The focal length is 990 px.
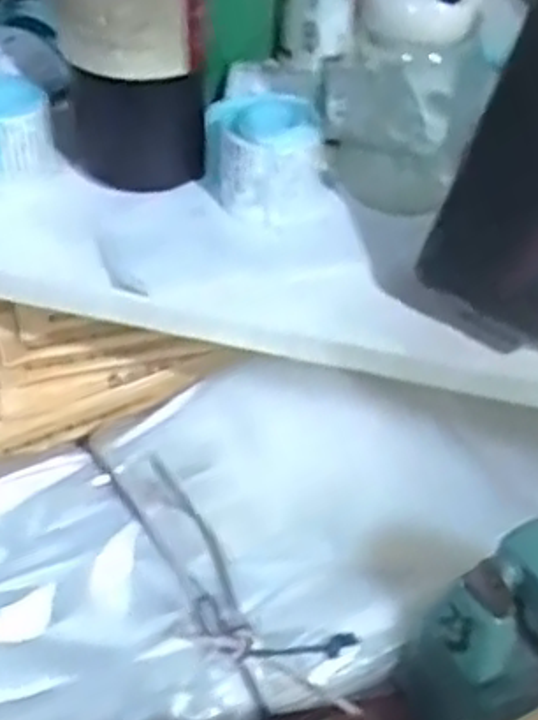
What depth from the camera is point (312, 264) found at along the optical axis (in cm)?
54.2

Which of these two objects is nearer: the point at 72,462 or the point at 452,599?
the point at 452,599

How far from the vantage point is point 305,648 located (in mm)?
452

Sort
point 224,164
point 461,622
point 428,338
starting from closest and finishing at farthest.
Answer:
1. point 461,622
2. point 428,338
3. point 224,164

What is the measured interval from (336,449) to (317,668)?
0.134 metres

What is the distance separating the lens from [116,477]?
535 mm

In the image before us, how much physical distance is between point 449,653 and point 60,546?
0.655 feet

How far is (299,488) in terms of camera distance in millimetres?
536

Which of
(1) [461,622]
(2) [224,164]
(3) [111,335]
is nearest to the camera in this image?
(1) [461,622]

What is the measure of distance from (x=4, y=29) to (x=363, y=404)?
344 millimetres

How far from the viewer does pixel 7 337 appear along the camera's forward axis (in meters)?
0.612

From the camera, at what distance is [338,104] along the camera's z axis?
610 mm

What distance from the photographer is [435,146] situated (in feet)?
1.981

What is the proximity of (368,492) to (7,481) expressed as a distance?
0.191m

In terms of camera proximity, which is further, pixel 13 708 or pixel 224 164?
pixel 224 164

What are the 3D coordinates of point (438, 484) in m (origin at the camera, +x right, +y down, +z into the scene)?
(0.092, 0.068, 0.535)

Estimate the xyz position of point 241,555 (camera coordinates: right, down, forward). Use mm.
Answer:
(-14, 99, 503)

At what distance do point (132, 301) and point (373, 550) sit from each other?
0.584ft

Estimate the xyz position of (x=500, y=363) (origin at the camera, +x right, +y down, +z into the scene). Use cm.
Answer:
(11.4, 0.2, 48.7)

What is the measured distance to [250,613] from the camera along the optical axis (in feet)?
1.564

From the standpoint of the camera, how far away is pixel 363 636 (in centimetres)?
45.5

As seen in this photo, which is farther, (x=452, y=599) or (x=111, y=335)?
(x=111, y=335)
